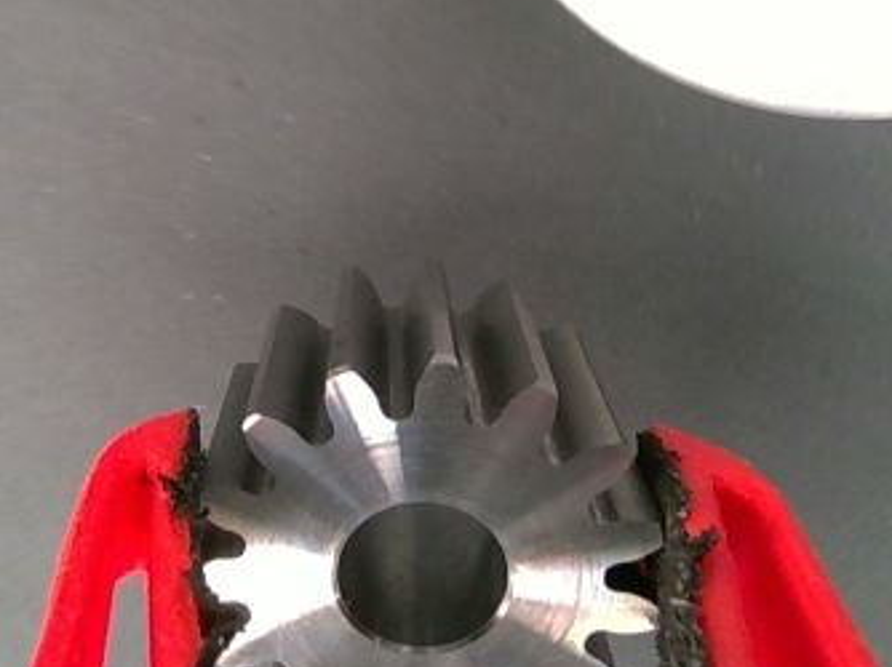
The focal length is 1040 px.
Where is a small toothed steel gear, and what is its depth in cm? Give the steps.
Pixel: (423, 484)
Opposite edges: (212, 517), (655, 517)
Size in pixels = 655 - 212 = 443 px
Real size: about 3.7 cm
Depth = focal length * real size / size in pixels = 1040 * 3.7 / 443 = 8.7 cm
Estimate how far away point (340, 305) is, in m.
0.100
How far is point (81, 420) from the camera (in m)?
0.186
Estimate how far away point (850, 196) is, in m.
0.167
